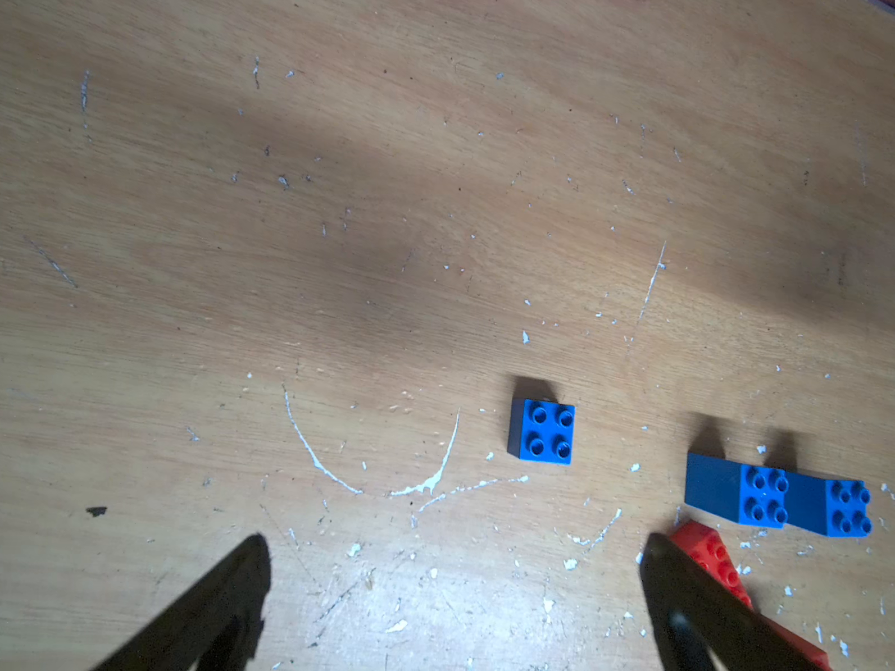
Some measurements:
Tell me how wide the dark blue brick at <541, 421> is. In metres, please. 0.036 metres.
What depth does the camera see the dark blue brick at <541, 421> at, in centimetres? 21.7 centimetres.
